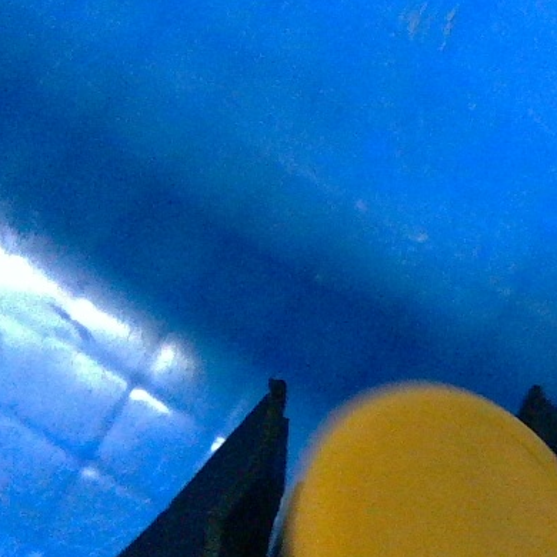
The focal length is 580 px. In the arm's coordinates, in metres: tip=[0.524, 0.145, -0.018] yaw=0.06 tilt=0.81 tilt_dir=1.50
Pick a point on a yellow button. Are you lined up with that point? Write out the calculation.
Yellow button: pixel (447, 512)
Spot straight below the gripper: (400, 411)
Gap right in the picture ≈ -0.001 m
Gap up in the picture ≈ -0.014 m
Picture right, in the arm's axes = (cos(yaw), sin(yaw)) = (cos(0.06), sin(0.06)) = (0.998, 0.060)
Picture up, in the arm's axes = (-sin(yaw), cos(yaw)) = (-0.060, 0.998)
Move = gap right × picture right + gap up × picture up = -0.001 × (0.998, 0.060) + (-0.014) × (-0.060, 0.998) = (0.000, -0.014) m
New position = tip + move = (0.524, 0.145) + (0.000, -0.014) = (0.524, 0.131) m
Distance to move = √(0.000² + (-0.014)²) = 0.014 m
Lined up (within 0.02 m)? 0.014 < 0.02, so yes
